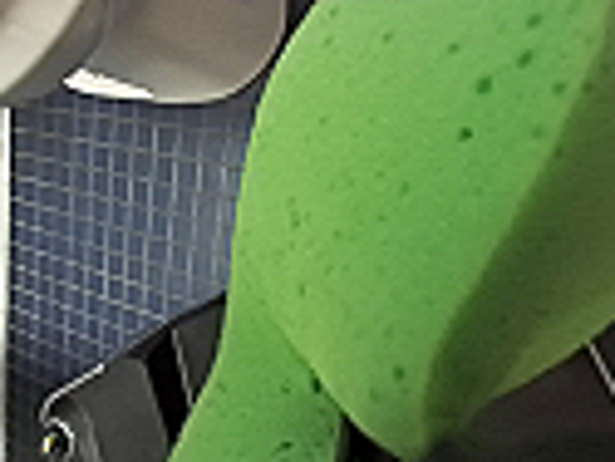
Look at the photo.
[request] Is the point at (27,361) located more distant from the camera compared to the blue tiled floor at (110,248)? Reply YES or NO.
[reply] YES
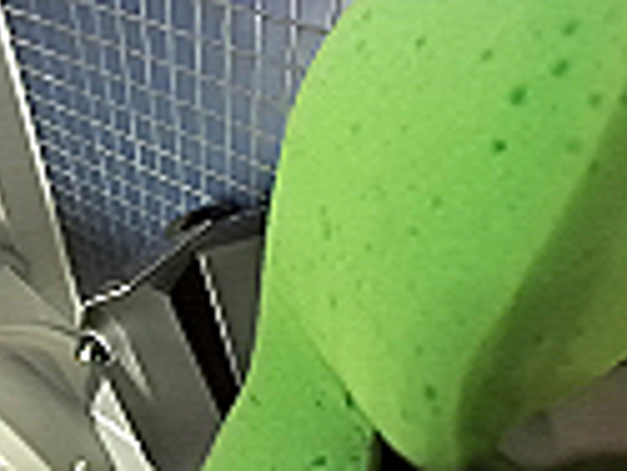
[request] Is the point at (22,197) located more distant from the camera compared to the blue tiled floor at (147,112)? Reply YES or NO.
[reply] YES
